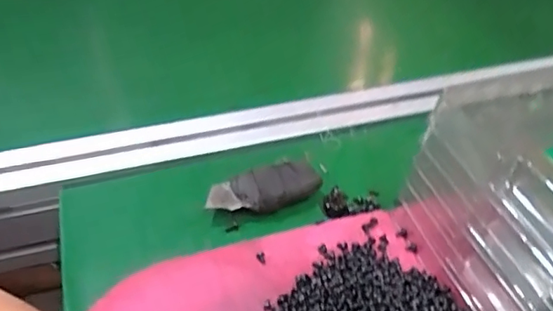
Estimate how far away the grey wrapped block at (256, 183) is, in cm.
34.8
